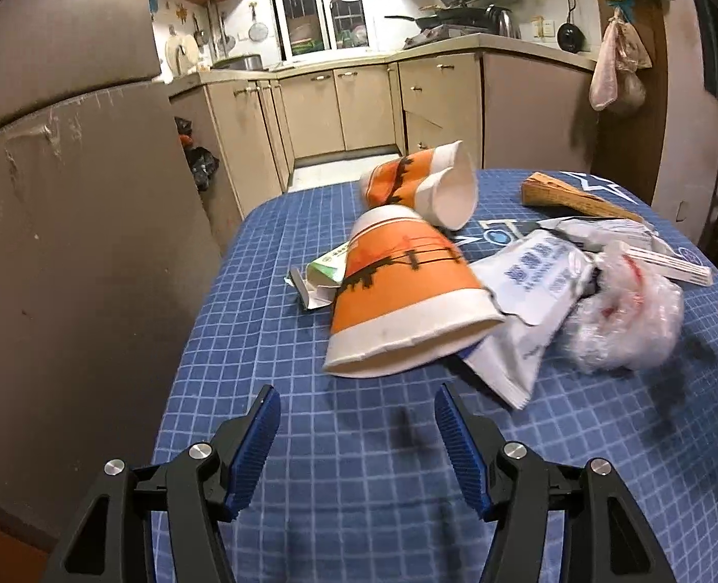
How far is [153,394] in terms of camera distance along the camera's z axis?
32.7 centimetres

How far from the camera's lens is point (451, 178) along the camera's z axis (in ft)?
0.72

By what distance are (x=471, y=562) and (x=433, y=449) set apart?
0.06 metres

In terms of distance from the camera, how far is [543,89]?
727 mm

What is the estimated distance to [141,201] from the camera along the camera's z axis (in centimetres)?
34.0

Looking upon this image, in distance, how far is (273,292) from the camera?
0.24m

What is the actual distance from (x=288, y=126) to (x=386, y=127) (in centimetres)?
73.4

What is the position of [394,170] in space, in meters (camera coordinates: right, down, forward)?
(0.030, -0.102, 0.248)

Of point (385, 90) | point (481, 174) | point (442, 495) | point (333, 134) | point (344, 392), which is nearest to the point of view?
point (442, 495)

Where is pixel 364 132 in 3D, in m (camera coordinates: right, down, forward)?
(0.044, -1.214, 2.168)

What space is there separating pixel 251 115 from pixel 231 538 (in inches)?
50.14

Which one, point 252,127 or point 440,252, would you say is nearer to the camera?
point 440,252

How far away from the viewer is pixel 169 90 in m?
0.64

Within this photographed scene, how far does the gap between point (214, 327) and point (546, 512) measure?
0.23 m

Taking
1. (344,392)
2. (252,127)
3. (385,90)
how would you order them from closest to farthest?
(344,392), (252,127), (385,90)

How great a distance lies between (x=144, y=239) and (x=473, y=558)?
0.46m

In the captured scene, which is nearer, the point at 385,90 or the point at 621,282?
the point at 621,282

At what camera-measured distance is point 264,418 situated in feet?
0.32

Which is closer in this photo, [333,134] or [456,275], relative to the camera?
[456,275]

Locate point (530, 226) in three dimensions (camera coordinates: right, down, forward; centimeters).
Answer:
(17.3, -6.7, 27.8)

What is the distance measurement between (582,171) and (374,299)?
123.7cm

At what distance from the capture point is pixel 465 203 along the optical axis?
0.24 meters

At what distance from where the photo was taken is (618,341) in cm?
12.3
